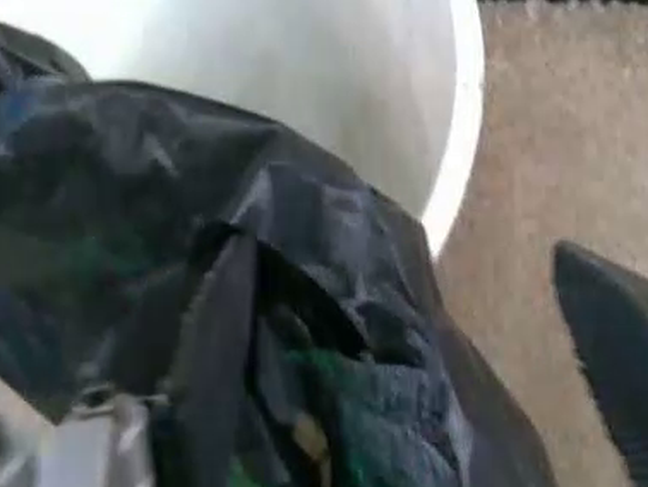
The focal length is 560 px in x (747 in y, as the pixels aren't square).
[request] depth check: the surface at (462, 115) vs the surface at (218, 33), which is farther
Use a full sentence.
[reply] Of the pair the surface at (462, 115) and the surface at (218, 33), the one farther out is the surface at (218, 33).
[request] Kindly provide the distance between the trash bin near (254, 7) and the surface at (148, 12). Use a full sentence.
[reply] From the trash bin near (254, 7) to the surface at (148, 12) it is 70 millimetres.
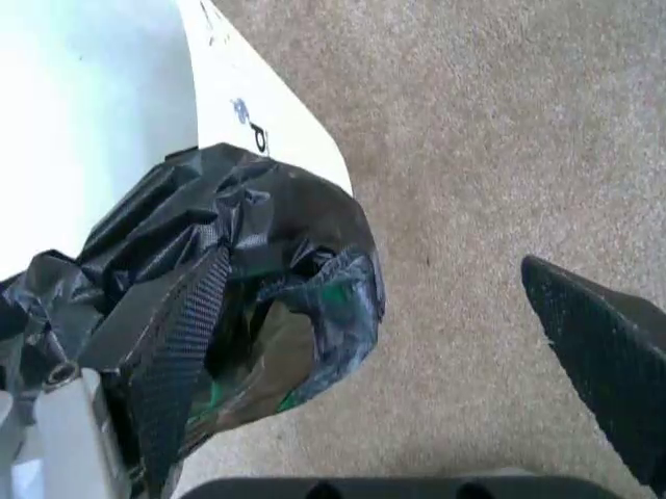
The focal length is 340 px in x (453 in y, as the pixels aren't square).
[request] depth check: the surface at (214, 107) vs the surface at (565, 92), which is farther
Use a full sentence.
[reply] Of the pair the surface at (214, 107) and the surface at (565, 92), the one farther out is the surface at (565, 92).
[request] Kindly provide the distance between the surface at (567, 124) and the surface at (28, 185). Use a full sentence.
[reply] From the surface at (567, 124) to the surface at (28, 185) it is 482 millimetres.
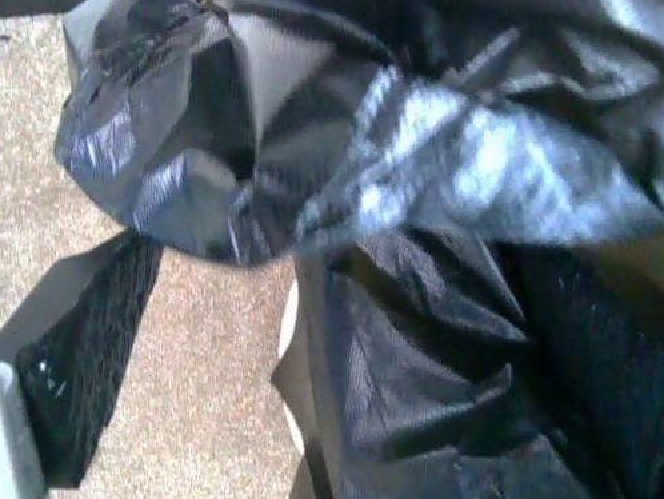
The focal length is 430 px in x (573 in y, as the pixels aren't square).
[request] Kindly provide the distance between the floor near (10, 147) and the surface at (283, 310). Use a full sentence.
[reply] From the floor near (10, 147) to the surface at (283, 310) it is 266 millimetres.
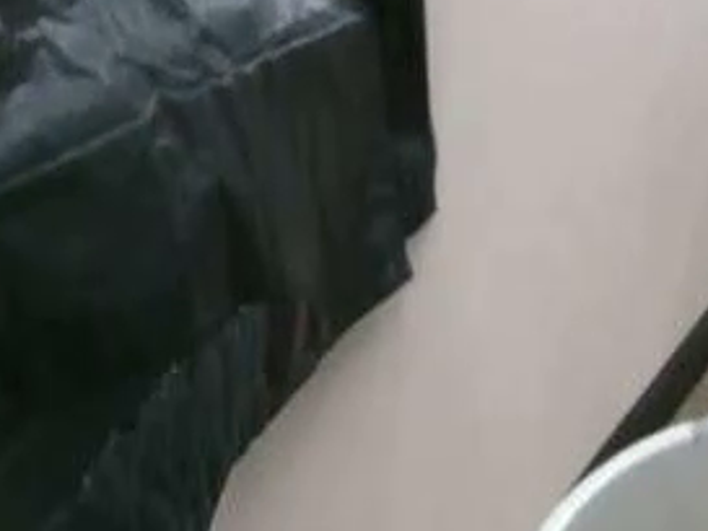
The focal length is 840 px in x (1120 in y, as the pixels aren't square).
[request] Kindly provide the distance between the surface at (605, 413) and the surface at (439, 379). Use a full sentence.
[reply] From the surface at (605, 413) to the surface at (439, 379) it is 275 millimetres.
